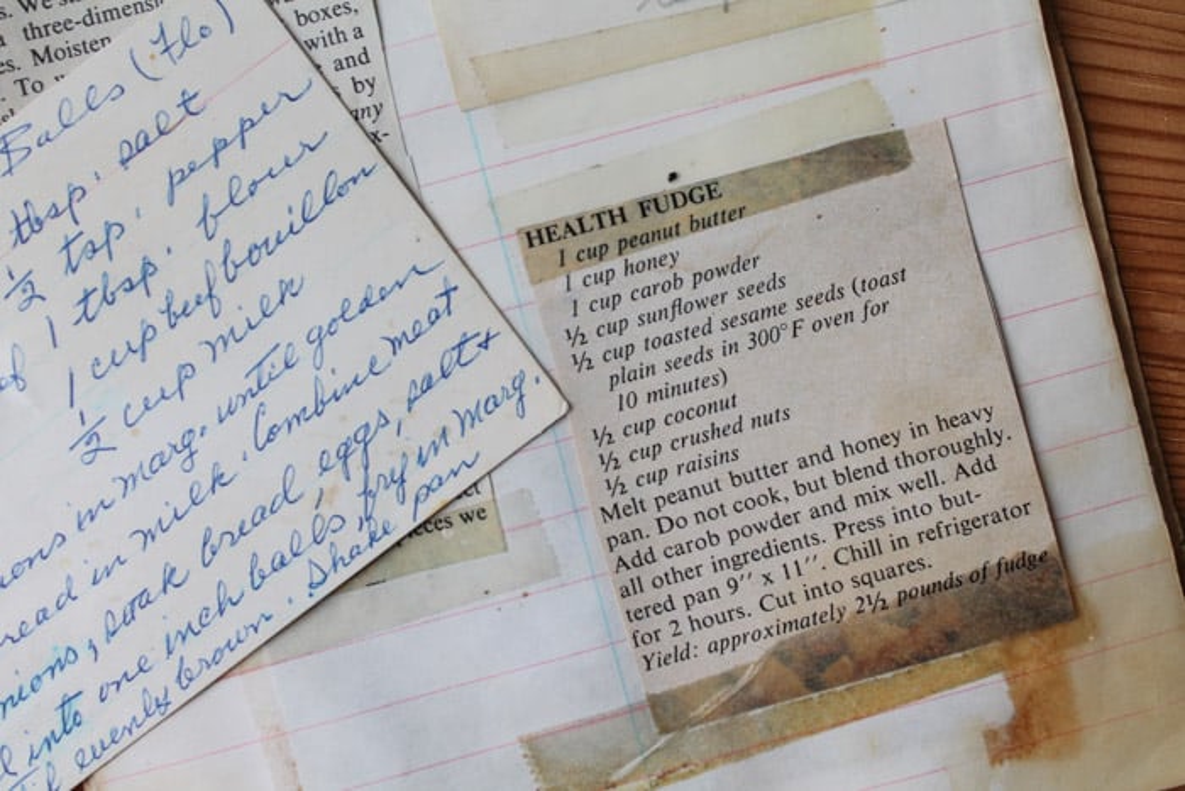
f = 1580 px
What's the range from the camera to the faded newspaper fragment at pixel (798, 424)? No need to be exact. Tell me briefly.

Maybe 0.25 m.

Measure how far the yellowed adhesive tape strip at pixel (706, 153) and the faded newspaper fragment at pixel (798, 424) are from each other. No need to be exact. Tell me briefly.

Best guess: 0.05 m.

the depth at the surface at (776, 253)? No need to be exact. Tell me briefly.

Roughly 0.25 m from the viewpoint.

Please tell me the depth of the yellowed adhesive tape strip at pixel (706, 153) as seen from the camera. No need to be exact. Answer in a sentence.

It's roughly 0.25 m from the lens.

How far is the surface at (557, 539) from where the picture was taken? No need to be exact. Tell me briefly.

Maybe 0.25 m.

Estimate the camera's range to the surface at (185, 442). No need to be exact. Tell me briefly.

Looks like 0.25 m.

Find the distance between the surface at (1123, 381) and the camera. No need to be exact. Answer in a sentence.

That's 0.25 m.

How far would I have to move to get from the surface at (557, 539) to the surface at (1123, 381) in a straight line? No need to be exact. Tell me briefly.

~0.09 m

